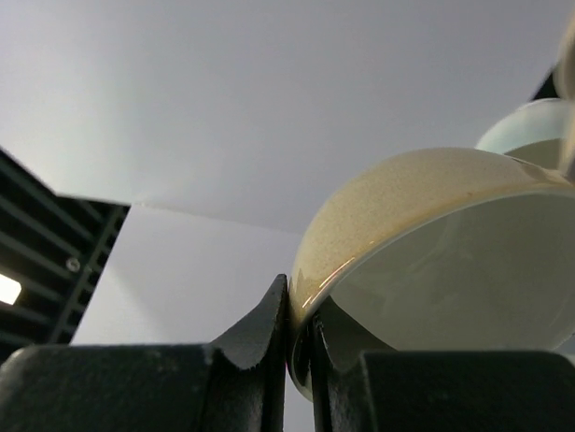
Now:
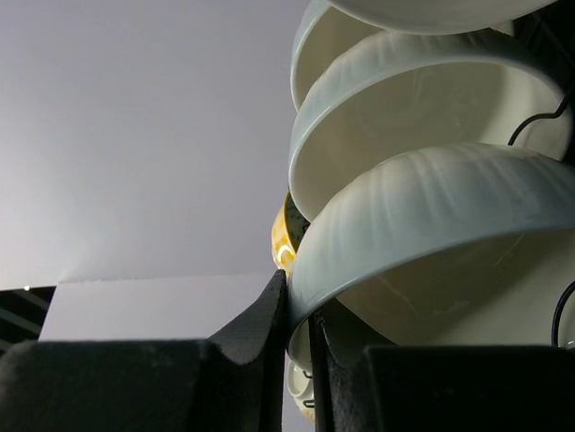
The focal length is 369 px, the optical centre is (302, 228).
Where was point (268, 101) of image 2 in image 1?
[385, 109]
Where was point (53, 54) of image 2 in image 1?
[218, 34]
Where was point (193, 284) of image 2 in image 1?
[252, 232]
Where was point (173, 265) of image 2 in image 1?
[239, 212]
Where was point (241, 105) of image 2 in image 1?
[360, 107]
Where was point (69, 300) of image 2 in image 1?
[141, 221]
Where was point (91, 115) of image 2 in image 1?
[227, 85]
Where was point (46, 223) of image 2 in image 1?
[145, 155]
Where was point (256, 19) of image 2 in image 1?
[405, 49]
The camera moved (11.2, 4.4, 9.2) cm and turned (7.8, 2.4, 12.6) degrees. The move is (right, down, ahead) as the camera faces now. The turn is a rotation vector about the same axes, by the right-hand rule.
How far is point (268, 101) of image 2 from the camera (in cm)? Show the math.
Same point in image 1: (385, 109)
Lens distortion: small
With the camera's turn undone = (385, 109) rotated by (-7.8, -2.4, -12.6) degrees = (345, 150)
Shift in x = 345 - 268 = 77 px
Pixels from centre = 345 - 302 = 43 px
Depth = (focal length × move right - pixels from centre × move ahead) / shift = (369 × 11.2 - 43 × 9.2) / 77 = (4132.8 - 395.6) / 77 = 3737.2 / 77 = 48.5 cm
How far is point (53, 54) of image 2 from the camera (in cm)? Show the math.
Same point in image 1: (218, 34)
Lens distortion: small
With the camera's turn undone = (218, 34) rotated by (-7.8, -2.4, -12.6) degrees = (173, 115)
Shift in x = 173 - 53 = 120 px
Pixels from centre = 173 - 302 = -129 px
Depth = (focal length × move right - pixels from centre × move ahead) / shift = (369 × 11.2 - (-129) × 9.2) / 120 = (4132.8 - (-1186.8)) / 120 = 5319.6 / 120 = 44.3 cm
